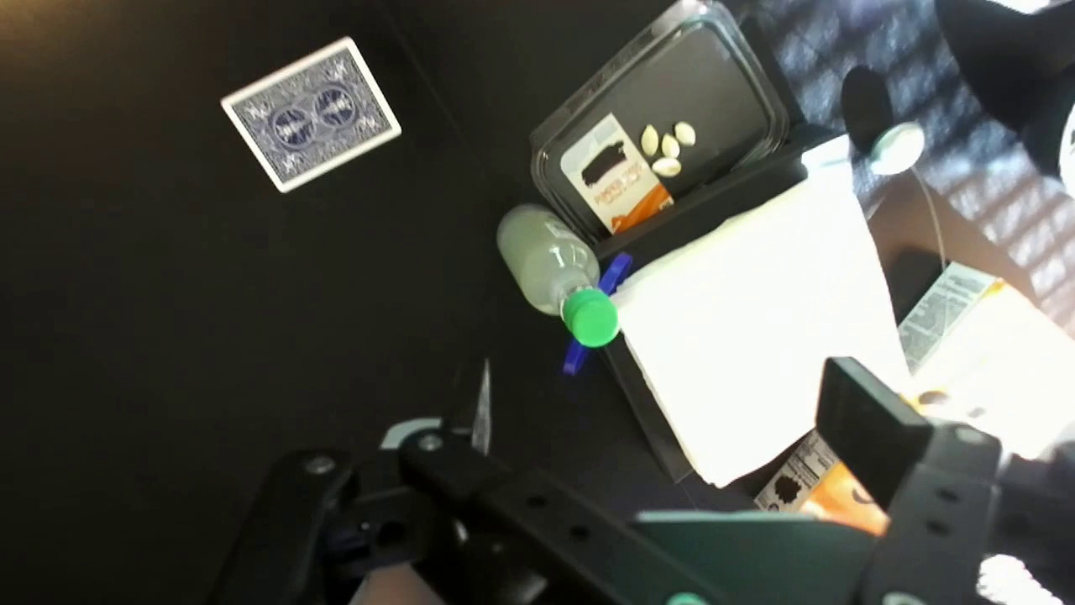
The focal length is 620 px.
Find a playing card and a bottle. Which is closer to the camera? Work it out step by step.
Playing card: at (312, 114), depth ≈ 38.8 cm
Bottle: at (550, 259), depth ≈ 33.5 cm
Compare the depths: 33.5 < 38.8
Closer: bottle
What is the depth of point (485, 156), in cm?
42.0
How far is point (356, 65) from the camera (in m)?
0.382
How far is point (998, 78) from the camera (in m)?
0.479
